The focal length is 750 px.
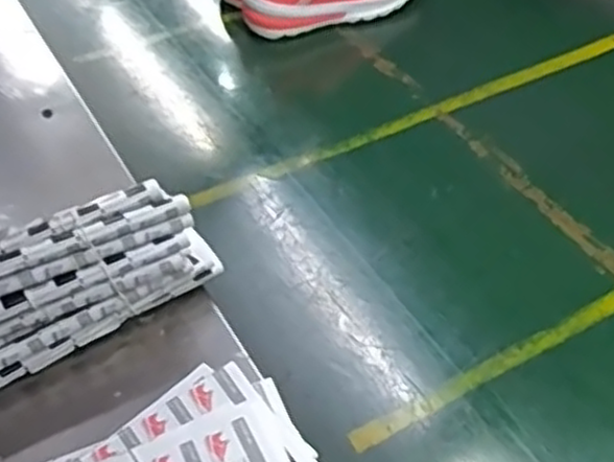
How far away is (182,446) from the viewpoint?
57.3 cm

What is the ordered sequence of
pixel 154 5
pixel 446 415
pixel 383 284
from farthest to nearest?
pixel 154 5, pixel 383 284, pixel 446 415

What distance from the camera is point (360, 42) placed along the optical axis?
1.077 meters

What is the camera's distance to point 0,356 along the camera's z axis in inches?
24.69

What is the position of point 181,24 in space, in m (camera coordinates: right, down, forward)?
(-0.177, -0.292, 1.122)

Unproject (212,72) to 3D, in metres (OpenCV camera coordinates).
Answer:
(-0.125, -0.210, 1.045)

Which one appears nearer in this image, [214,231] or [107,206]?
[107,206]

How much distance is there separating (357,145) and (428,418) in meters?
0.380

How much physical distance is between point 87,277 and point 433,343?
31.3 cm

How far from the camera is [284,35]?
1090 mm

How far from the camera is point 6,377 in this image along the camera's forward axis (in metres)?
0.633

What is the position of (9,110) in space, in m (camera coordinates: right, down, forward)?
(-0.351, -0.141, 0.942)

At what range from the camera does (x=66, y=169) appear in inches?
34.45

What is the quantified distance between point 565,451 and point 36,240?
47.7 centimetres

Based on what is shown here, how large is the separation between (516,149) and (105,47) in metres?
0.583

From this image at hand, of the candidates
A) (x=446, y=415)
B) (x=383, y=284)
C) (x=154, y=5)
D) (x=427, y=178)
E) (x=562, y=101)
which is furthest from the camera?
(x=154, y=5)

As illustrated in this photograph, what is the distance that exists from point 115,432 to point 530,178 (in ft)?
1.731

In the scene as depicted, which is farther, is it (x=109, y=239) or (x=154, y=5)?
(x=154, y=5)

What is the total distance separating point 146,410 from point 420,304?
275mm

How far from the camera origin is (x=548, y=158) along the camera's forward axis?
2.860 feet

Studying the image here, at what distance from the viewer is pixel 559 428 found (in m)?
0.611

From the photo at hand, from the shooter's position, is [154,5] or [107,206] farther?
[154,5]

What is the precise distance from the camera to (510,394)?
63.9cm
